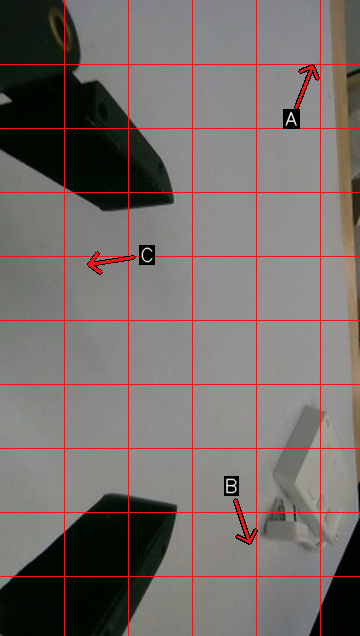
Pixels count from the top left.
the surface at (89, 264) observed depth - 6.4 inches
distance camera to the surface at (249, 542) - 12.5 inches
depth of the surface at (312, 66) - 11.4 inches
